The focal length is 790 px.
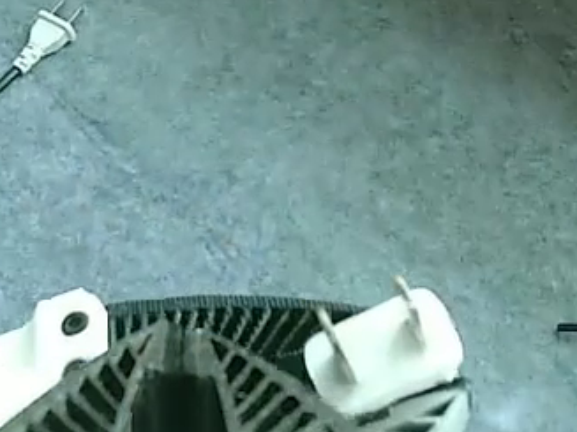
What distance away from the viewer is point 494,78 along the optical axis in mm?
448

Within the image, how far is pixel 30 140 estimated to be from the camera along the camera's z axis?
417 millimetres

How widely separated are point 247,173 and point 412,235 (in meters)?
0.089

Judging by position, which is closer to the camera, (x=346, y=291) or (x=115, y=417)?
(x=115, y=417)

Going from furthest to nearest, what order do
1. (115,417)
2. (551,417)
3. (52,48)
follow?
(52,48)
(551,417)
(115,417)

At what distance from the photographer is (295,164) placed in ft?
1.363

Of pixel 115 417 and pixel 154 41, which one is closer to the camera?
pixel 115 417

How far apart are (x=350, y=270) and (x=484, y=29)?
17.6cm

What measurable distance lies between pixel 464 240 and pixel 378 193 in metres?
0.048

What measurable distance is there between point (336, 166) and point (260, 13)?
4.46 inches

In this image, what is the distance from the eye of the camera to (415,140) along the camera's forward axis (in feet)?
1.398

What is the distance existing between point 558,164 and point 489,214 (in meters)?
0.050

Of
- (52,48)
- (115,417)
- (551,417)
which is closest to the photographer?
(115,417)

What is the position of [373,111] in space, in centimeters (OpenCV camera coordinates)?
(4.6, -5.7, 43.3)

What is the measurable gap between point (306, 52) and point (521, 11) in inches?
5.13

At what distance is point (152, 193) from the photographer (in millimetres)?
404

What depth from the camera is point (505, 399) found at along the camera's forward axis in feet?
1.193

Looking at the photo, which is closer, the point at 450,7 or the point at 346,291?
the point at 346,291

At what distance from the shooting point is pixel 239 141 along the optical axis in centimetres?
42.1

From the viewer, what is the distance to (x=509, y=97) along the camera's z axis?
442mm

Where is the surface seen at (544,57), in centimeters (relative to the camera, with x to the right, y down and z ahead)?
(14.4, -9.0, 45.6)

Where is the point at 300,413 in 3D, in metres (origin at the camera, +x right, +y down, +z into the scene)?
(0.002, 0.025, 0.104)

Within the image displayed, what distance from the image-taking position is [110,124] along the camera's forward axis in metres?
0.423
